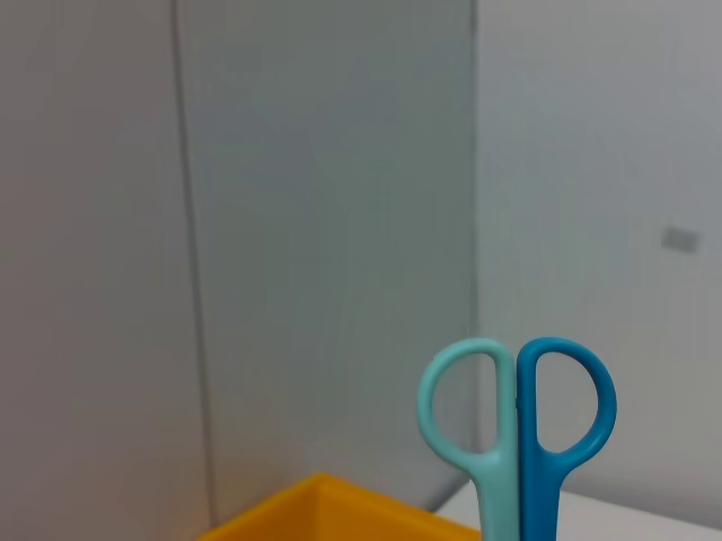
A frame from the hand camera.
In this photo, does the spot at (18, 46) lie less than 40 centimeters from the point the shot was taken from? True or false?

true

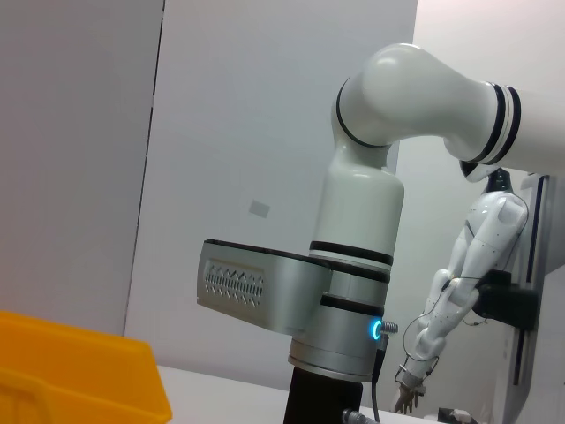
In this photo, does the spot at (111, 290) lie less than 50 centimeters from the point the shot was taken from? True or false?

false

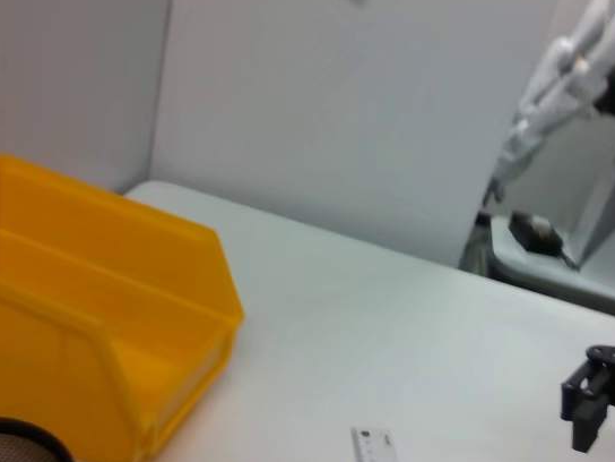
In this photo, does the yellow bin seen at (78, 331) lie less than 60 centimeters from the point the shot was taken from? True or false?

true

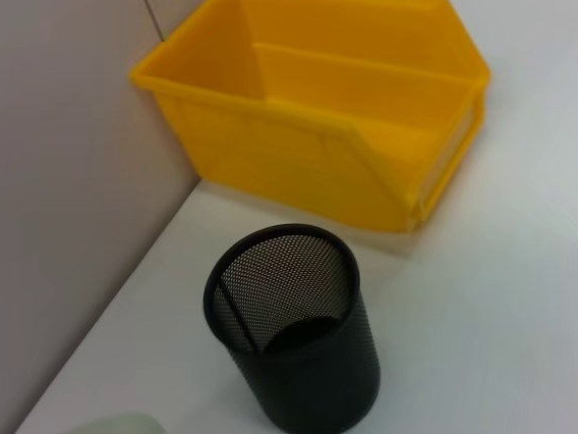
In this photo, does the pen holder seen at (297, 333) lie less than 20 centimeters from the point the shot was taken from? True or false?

false

